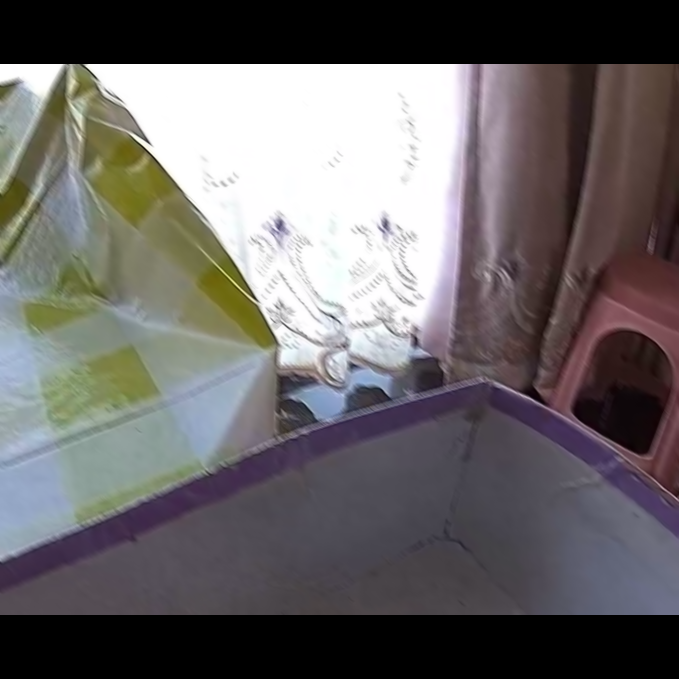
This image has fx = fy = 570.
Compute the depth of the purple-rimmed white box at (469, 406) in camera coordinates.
27.6 cm.
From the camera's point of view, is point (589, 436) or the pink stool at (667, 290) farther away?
The pink stool at (667, 290).
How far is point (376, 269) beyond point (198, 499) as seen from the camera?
92.5 cm.
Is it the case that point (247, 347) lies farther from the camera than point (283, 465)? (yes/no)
Yes.
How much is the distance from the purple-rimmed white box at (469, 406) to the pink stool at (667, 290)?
92.4 cm.
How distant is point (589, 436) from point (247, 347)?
17.4 cm.
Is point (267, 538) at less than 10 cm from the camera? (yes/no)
No.
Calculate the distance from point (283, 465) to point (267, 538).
4.1 cm.
